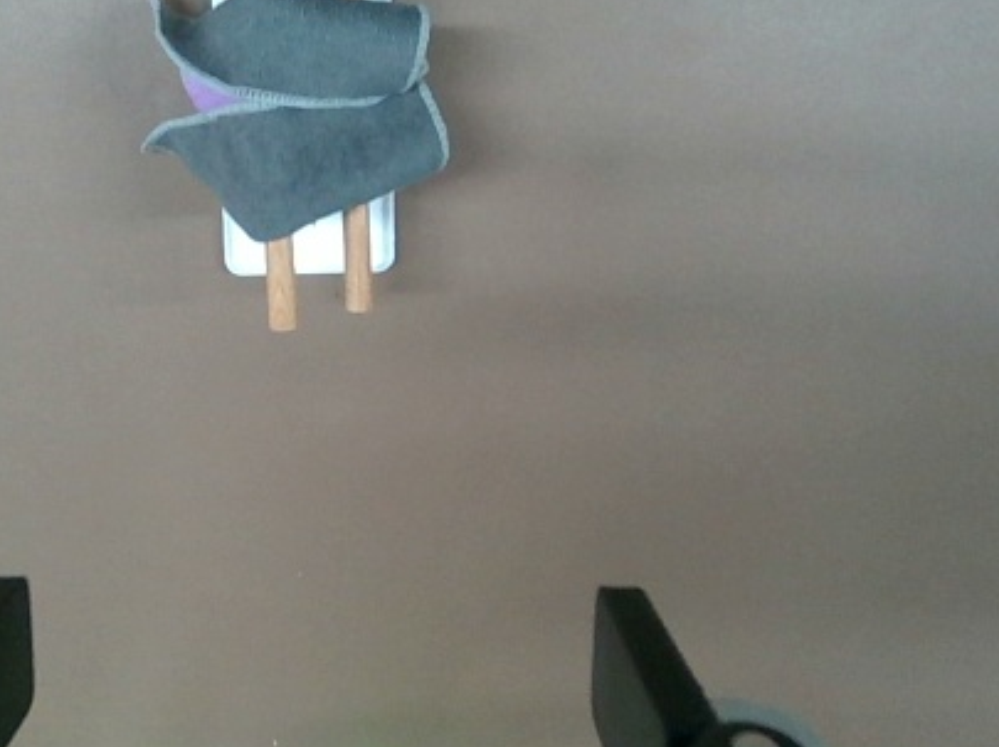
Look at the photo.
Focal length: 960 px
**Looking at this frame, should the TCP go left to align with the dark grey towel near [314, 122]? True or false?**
True

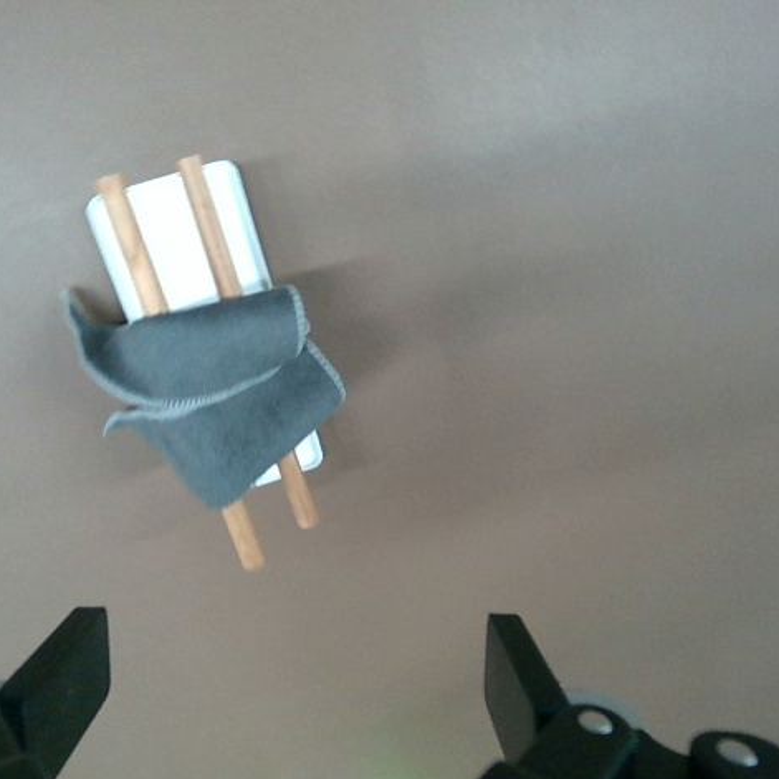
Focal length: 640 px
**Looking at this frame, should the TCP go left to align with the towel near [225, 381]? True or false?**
True

